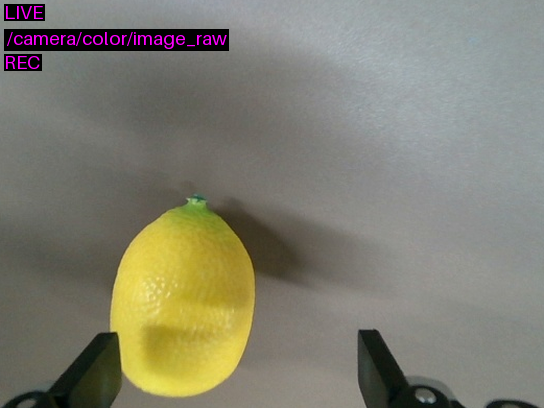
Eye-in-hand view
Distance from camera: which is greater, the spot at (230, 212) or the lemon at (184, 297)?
spot at (230, 212)
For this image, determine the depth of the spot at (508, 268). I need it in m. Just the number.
0.194
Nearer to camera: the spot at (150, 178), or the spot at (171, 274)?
spot at (171, 274)
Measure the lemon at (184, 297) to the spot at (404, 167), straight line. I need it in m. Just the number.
0.110
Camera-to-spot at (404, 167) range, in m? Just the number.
0.182
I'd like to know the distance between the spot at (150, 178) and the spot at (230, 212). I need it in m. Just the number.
0.041
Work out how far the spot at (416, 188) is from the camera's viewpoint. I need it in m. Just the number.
0.185
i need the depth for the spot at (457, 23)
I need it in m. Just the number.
0.163
